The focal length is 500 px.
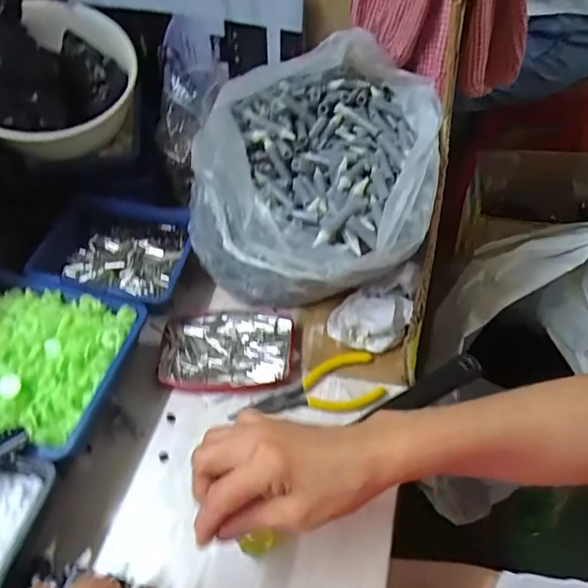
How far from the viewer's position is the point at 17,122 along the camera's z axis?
17.93 inches

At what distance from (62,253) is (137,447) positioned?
0.23 m

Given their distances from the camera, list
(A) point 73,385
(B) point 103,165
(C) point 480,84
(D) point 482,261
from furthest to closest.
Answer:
(D) point 482,261 → (B) point 103,165 → (C) point 480,84 → (A) point 73,385

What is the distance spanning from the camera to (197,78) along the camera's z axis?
57.8 cm

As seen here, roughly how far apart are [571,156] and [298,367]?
3.062 feet

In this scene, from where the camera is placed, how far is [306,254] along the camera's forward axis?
1.286 ft

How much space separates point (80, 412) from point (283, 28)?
16.22 inches

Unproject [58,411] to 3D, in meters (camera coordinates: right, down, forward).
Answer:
(-0.181, 0.090, 0.381)

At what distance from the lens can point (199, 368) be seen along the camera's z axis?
1.462 ft

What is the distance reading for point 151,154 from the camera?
0.54 meters

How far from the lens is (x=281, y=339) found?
0.46 meters

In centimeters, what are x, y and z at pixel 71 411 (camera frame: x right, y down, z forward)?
(-17.0, 8.9, 38.0)

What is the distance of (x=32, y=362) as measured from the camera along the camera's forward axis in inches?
15.42

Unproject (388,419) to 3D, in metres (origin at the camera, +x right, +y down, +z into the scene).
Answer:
(0.058, 0.078, 0.309)

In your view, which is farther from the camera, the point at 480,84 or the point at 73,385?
the point at 480,84

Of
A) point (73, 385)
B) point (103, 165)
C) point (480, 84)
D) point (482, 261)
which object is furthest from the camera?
point (482, 261)

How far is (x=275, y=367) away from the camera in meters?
0.44

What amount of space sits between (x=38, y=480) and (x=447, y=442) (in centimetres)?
27.8

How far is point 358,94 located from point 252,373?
27.9 centimetres

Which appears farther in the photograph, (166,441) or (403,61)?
(403,61)

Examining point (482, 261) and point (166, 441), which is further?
point (482, 261)

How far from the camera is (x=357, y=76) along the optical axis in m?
0.49

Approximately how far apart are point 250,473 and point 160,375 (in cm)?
19.6
